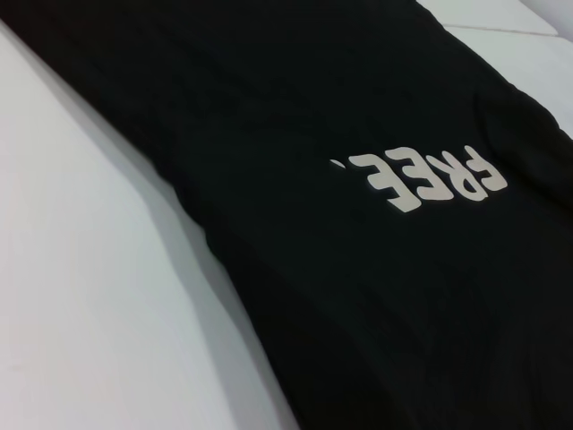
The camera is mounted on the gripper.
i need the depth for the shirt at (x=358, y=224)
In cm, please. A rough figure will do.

33 cm

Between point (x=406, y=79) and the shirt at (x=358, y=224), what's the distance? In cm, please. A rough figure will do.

24 cm

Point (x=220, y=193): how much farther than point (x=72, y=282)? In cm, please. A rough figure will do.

6 cm

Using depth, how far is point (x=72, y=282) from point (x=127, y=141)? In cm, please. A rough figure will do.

10 cm

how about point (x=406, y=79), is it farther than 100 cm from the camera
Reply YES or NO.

NO

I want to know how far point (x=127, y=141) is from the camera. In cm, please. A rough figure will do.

31 cm

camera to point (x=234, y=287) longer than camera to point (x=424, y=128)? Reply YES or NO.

NO

